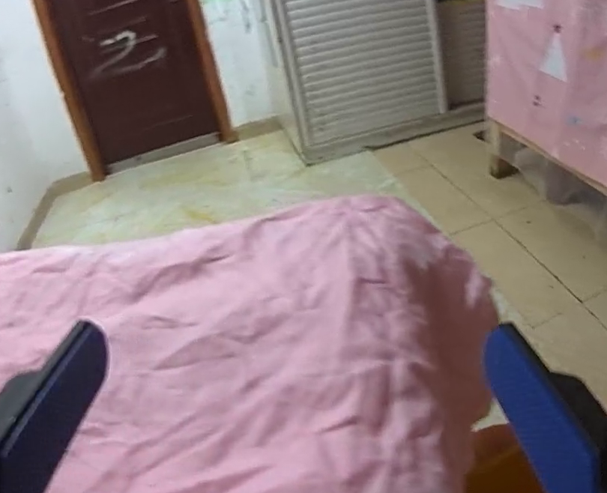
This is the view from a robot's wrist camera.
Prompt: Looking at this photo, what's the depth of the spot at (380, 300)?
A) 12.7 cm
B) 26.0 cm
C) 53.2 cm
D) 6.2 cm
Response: B)

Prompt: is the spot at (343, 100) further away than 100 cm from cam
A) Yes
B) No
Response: A)

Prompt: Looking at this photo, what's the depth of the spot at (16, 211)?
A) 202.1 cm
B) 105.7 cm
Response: A)

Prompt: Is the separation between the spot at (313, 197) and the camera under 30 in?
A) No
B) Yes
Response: A)

